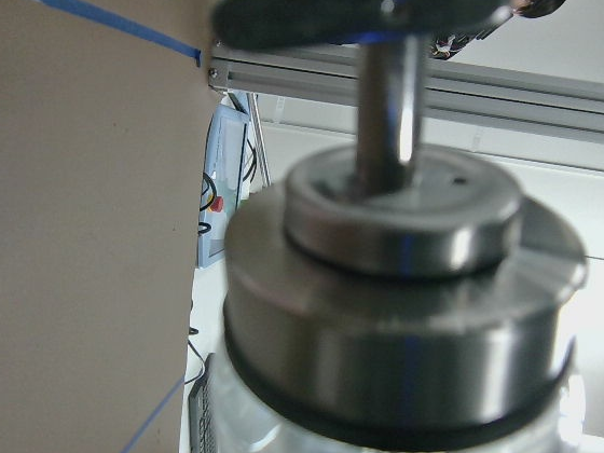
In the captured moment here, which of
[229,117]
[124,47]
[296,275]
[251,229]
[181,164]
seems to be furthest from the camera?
[229,117]

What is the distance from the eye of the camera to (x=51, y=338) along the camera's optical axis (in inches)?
13.92

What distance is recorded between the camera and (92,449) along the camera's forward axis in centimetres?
44.0

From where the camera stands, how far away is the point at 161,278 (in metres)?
0.54

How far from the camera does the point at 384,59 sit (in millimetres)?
161

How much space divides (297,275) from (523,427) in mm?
109

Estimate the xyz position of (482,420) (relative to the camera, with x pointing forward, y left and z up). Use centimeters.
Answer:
(17.4, -6.4, -6.9)

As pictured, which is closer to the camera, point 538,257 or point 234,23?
point 234,23

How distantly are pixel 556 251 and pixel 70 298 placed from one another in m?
0.32

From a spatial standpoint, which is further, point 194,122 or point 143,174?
point 194,122

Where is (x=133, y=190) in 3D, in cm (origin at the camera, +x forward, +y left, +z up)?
(43.9, 14.6, 3.1)

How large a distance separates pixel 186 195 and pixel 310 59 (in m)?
0.20

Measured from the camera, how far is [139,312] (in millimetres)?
496

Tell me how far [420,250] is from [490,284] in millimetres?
35

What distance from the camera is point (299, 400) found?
0.17 meters

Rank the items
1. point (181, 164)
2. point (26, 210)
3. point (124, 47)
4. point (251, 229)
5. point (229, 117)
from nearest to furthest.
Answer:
point (251, 229), point (26, 210), point (124, 47), point (181, 164), point (229, 117)

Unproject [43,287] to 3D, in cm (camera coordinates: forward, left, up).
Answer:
(33.6, 17.1, -4.0)

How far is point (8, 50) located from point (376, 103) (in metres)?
0.21

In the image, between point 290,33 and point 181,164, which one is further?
point 181,164

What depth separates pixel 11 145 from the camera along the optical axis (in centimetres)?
28.5

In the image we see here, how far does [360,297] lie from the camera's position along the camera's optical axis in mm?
165

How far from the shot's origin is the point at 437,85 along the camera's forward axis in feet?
1.72

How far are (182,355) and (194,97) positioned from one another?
1.069ft
